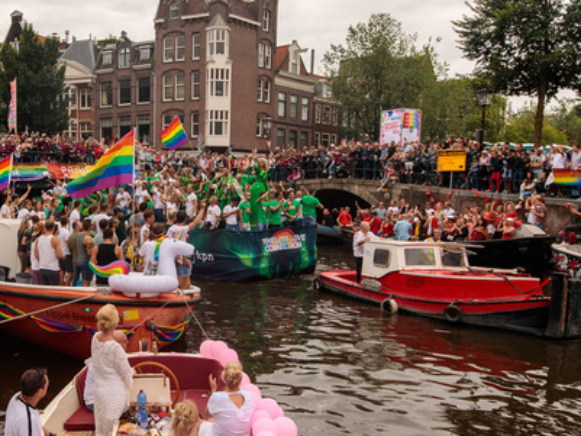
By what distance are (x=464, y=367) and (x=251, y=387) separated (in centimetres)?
760

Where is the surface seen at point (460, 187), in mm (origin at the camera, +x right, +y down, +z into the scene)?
(7114, -1313, 31227)

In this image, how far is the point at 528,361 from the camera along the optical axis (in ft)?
46.5

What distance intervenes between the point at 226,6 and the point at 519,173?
3476 cm

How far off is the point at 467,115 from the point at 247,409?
60.5 metres

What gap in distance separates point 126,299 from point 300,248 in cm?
1326

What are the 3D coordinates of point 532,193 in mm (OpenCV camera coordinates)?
(8612, -880, 26856)

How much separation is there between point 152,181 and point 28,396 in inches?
908

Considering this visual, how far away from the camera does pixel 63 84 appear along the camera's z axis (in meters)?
51.0

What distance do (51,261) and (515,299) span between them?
10.5 metres

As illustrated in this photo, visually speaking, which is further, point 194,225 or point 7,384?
point 194,225

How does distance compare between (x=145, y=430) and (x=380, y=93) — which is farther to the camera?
(x=380, y=93)

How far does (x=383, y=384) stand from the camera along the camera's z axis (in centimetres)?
1238

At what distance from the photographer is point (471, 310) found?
660 inches

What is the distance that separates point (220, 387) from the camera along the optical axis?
796cm

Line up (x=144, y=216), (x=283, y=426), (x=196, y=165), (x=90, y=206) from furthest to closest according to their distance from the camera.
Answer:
(x=196, y=165), (x=90, y=206), (x=144, y=216), (x=283, y=426)

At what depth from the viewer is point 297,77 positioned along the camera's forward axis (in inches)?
2600

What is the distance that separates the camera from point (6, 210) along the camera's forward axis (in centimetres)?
1679

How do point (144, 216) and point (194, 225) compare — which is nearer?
point (144, 216)

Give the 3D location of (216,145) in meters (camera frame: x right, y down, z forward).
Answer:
(-6.67, -6.31, 56.97)

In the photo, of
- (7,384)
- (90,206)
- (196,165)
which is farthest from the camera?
(196,165)

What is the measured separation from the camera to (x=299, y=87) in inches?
2606

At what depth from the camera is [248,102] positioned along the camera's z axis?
5890cm
